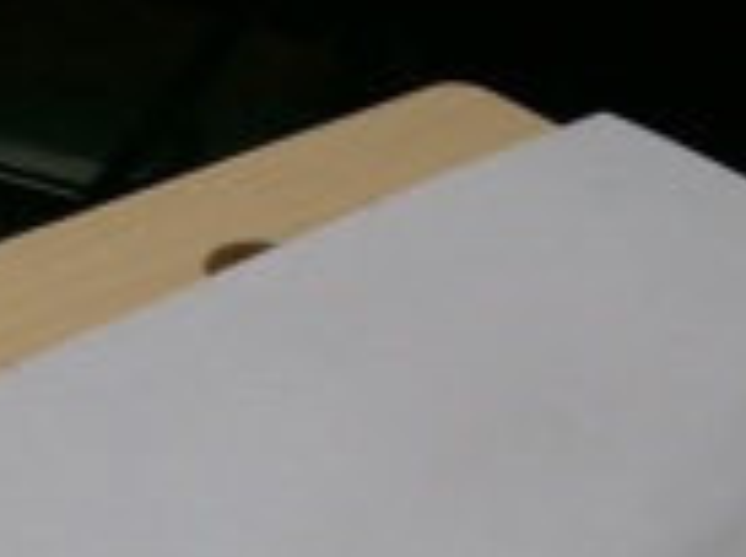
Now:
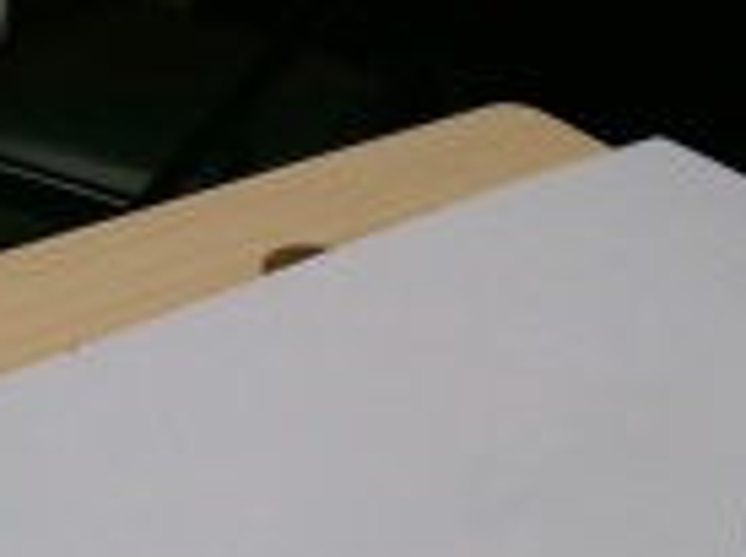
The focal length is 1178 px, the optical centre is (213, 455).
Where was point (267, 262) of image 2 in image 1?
[211, 262]
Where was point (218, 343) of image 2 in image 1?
[161, 349]
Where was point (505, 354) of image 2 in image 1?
[453, 347]
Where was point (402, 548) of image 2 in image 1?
[351, 556]
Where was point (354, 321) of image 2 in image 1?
[299, 320]
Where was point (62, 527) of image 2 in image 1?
[4, 551]
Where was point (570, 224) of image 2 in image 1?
[517, 207]
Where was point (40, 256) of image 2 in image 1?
out of view
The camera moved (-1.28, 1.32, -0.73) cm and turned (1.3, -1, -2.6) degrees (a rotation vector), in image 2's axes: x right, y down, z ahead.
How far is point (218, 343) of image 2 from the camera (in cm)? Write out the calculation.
Same point in image 1: (161, 349)
Lens distortion: small
With the camera's turn undone = (161, 349) rotated by (-1.3, 1, 2.6) degrees = (186, 374)
Disparity in x = 186 − 218 = -32 px
Pixels from centre = 186 − 213 = -27 px
Depth = (focal length × move right − pixels from centre × move ahead) / disparity = (1178 × (-1.28) − (-27) × (-0.73)) / (-32) = (-1507.84 − 19.71) / (-32) = -1527.55 / (-32) = 47.7 cm
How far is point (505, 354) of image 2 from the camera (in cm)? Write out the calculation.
Same point in image 1: (453, 347)
Lens distortion: small
With the camera's turn undone = (453, 347) rotated by (-1.3, 1, 2.6) degrees = (478, 385)
Disparity in y = 385 − 354 = 31 px
Pixels from centre = 385 − 455 = -70 px
Depth = (focal length × move down − pixels from centre × move ahead) / disparity = (1178 × 1.32 − (-70) × (-0.73)) / 31 = (1554.96 − 51.1) / 31 = 1503.86 / 31 = 48.5 cm
